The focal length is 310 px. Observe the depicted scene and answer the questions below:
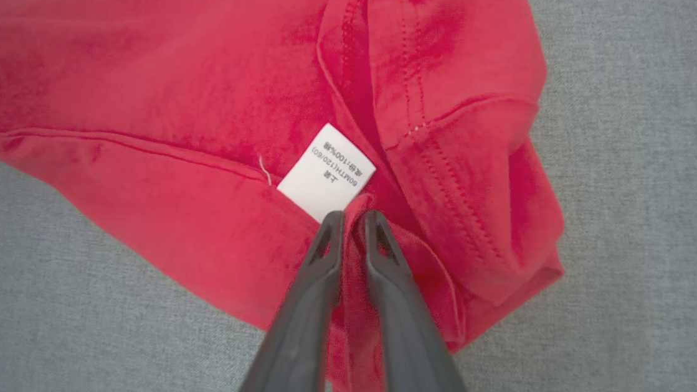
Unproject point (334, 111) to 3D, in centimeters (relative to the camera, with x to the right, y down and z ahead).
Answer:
(-0.5, -3.4, 12.1)

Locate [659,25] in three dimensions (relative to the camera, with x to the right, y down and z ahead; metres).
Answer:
(0.135, -0.074, 0.117)

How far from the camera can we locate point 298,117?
12.7cm

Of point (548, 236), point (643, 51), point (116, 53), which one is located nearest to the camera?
point (548, 236)

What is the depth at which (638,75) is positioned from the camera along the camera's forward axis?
114mm

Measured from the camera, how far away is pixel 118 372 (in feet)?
0.457

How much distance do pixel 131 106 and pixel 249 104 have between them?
0.196 feet

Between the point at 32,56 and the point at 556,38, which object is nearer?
the point at 556,38

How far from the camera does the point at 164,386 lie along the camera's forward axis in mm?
134

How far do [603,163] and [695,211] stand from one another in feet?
0.120

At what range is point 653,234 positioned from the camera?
4.08 inches

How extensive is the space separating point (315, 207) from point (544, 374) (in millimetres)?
102

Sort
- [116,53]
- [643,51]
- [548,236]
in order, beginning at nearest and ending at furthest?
[548,236], [643,51], [116,53]

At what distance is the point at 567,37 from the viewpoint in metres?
0.123

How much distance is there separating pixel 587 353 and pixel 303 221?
11.3 centimetres

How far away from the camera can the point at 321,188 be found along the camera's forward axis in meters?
0.114

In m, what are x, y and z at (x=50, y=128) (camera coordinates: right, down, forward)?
(-0.150, -0.034, 0.153)

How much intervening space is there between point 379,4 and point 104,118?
138 mm

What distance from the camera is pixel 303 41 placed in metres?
0.128

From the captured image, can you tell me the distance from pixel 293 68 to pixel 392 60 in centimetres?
4.7

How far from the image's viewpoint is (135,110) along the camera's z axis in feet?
0.469
